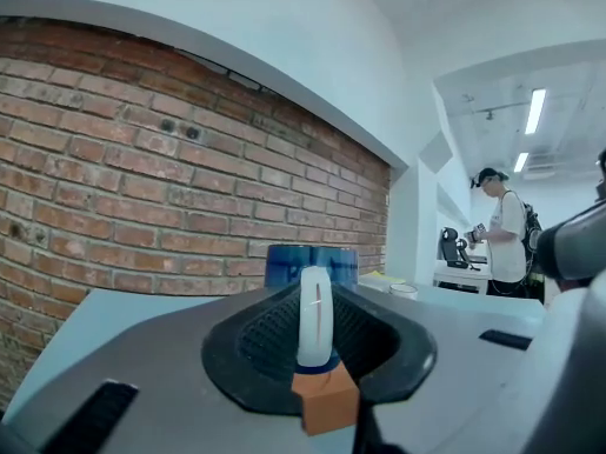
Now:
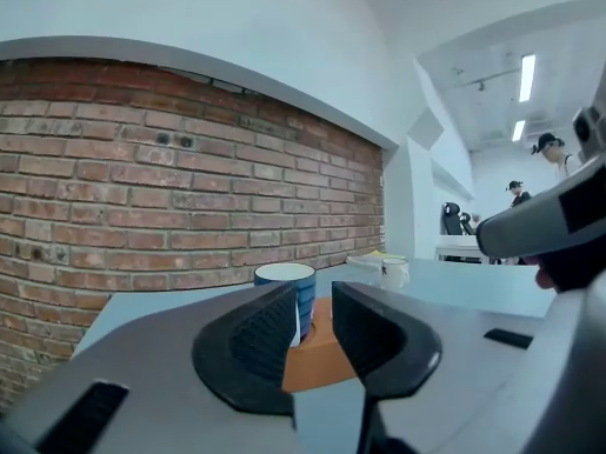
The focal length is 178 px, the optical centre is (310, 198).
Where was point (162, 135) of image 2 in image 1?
[168, 122]
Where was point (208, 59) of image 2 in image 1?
[230, 48]
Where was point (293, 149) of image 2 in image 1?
[304, 157]
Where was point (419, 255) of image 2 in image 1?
[418, 280]
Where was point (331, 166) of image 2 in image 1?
[340, 179]
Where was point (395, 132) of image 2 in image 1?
[407, 152]
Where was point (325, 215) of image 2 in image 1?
[329, 230]
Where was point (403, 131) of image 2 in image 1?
[414, 151]
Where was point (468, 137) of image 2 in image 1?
[471, 164]
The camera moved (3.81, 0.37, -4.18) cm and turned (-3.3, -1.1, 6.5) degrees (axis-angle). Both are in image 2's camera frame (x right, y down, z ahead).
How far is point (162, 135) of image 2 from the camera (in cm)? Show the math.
In image 1: (168, 122)
Lens distortion: too large to triangulate
Depth by eye ≈ 41.4 cm
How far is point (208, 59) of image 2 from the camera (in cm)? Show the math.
In image 1: (230, 48)
Lens distortion: too large to triangulate
Depth by eye ≈ 38.9 cm
